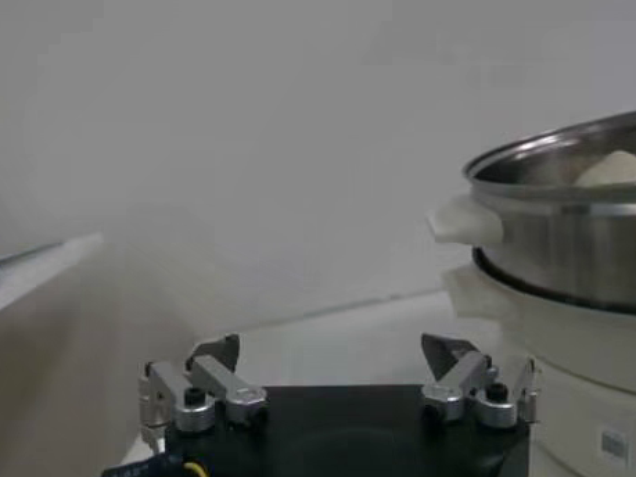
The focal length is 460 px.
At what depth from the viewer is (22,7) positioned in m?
0.63

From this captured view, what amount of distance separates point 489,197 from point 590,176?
5.88 inches

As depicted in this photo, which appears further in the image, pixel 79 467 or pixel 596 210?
pixel 79 467

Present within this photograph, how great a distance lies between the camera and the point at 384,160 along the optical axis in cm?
65.9

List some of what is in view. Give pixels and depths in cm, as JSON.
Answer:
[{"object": "white side handle", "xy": [466, 223], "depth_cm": 32.7}]

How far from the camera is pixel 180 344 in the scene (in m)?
0.76

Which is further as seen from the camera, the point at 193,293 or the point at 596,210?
the point at 193,293

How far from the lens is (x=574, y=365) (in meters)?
0.30

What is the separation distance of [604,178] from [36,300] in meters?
0.81

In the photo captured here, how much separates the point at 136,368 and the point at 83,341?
0.10m

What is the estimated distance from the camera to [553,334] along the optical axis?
30.6 centimetres

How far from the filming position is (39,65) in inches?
25.60

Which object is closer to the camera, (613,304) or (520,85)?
(613,304)

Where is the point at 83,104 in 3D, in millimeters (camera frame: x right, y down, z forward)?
(-346, -197, 661)

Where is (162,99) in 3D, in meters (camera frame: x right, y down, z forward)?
(-0.225, -0.201, 0.653)

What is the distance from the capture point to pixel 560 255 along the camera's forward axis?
0.28m

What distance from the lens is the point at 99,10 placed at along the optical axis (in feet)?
2.06

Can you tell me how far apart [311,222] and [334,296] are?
12.3 centimetres
